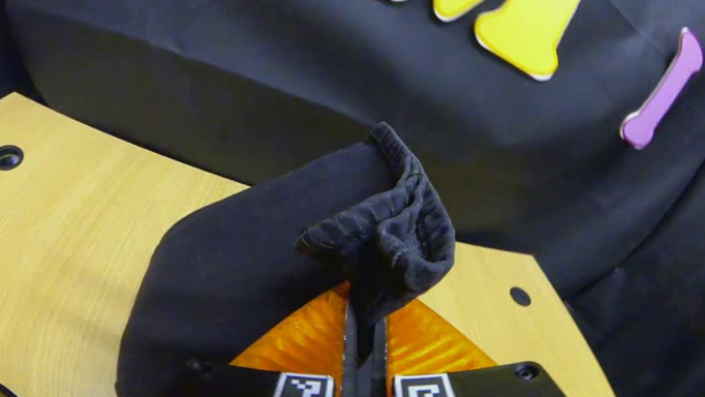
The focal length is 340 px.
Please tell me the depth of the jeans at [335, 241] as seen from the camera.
12.9 centimetres.

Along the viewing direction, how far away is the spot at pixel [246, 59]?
34.7 centimetres.

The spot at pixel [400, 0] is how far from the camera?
31.0 centimetres.

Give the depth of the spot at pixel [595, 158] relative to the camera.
45.8 centimetres.

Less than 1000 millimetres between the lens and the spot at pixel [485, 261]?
Yes.

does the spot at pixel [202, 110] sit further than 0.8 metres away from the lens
No.

